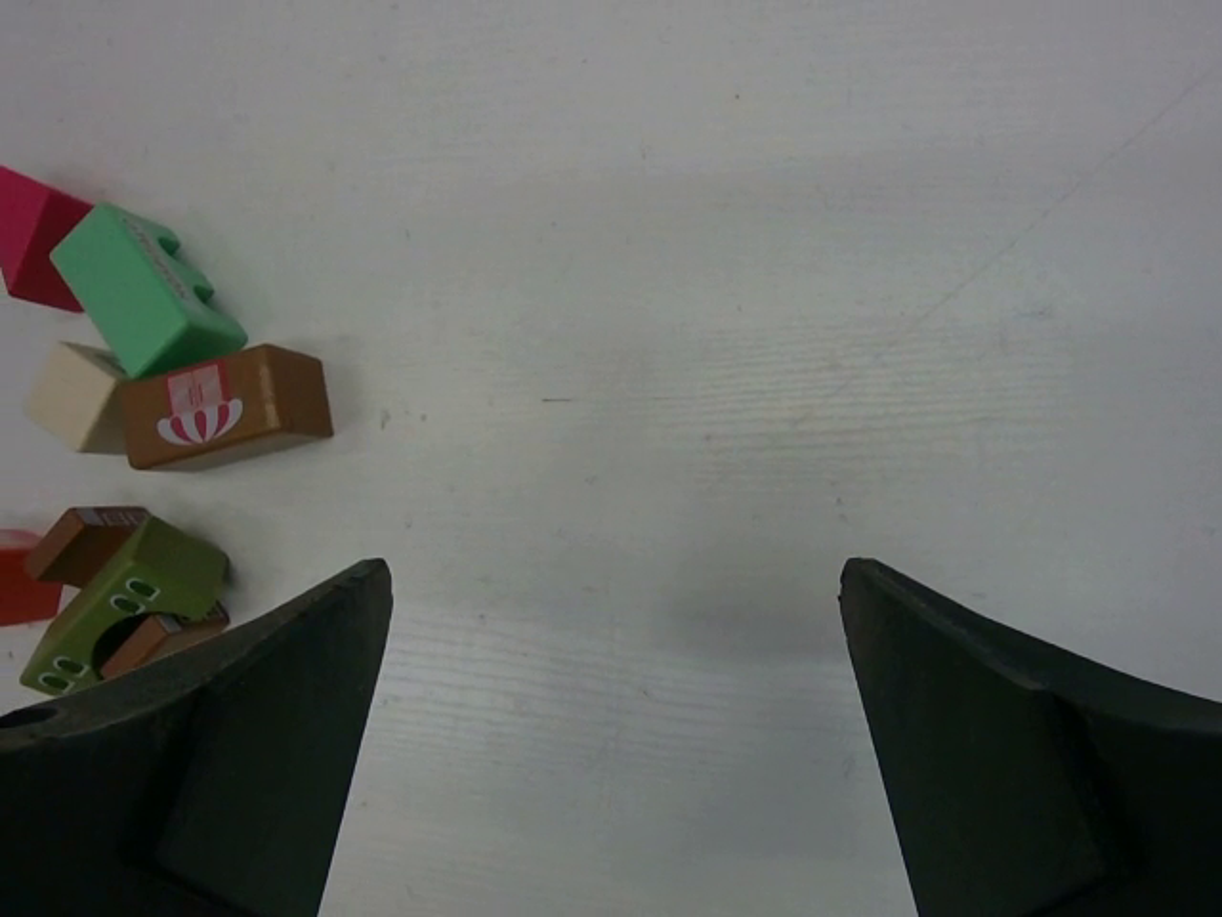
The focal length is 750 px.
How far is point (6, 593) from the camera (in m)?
0.264
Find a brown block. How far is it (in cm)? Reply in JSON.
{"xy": [252, 402], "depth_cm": 23.7}
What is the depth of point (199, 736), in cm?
8.2
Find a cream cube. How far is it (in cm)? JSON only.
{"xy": [73, 400], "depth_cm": 25.1}
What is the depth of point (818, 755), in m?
0.225
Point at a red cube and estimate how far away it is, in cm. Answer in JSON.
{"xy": [41, 214], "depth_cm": 25.8}
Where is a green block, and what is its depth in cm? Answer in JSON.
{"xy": [142, 295], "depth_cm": 24.7}
